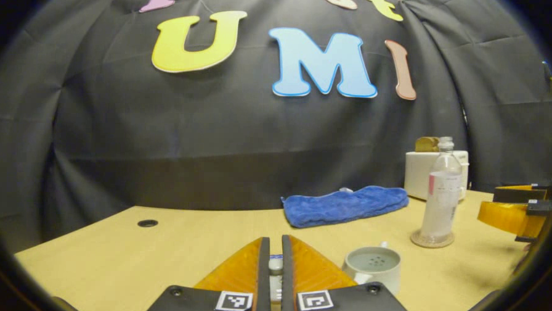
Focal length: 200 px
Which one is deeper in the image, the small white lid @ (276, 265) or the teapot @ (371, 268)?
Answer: the teapot
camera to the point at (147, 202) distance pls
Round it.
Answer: The depth is 58cm.
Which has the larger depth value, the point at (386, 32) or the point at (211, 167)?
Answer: Farther: the point at (386, 32)
